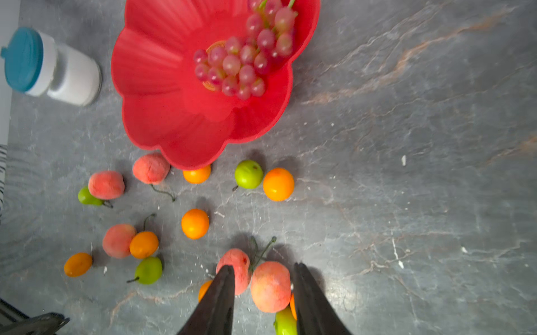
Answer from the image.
The planar move that aligns the end effector with the peach at (x=270, y=287) is 0.4 in right and 3.4 in down.
The gripper's remaining advance to be level with the peach at (x=270, y=287) is 1.8 in.
